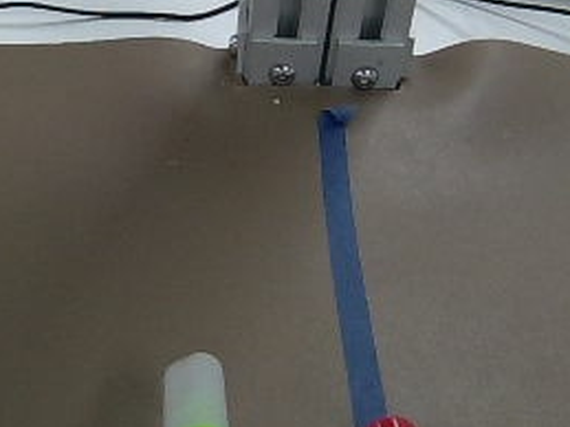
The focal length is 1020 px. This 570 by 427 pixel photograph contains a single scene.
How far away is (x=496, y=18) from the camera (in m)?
0.67

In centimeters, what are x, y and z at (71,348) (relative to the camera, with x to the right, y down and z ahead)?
(-6.6, 4.2, 31.3)

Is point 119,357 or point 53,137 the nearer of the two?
point 119,357

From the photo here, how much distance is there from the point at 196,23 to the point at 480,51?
0.831 ft

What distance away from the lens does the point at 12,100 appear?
0.40 m

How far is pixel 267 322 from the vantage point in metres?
0.33

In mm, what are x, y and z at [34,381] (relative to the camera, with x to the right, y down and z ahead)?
(-75, 51, 302)

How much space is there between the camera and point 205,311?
1.081 ft

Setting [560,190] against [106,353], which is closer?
[106,353]

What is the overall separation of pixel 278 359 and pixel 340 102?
5.05 inches

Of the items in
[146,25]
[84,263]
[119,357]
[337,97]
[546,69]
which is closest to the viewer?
[119,357]

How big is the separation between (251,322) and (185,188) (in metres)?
0.07

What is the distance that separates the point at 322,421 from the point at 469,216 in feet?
0.35

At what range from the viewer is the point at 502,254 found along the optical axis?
1.195 ft

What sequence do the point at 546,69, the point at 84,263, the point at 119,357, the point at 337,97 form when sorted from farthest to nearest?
the point at 546,69
the point at 337,97
the point at 84,263
the point at 119,357

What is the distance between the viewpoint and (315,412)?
30.8cm

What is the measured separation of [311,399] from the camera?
311 millimetres

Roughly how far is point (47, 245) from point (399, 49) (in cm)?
15.8

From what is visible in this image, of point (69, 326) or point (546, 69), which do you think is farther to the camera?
point (546, 69)

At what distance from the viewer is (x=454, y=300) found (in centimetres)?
34.7

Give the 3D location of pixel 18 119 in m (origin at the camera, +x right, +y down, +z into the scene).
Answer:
(-0.104, -0.036, 0.388)

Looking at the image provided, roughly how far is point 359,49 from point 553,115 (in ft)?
0.27

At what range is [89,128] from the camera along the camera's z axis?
38.8cm
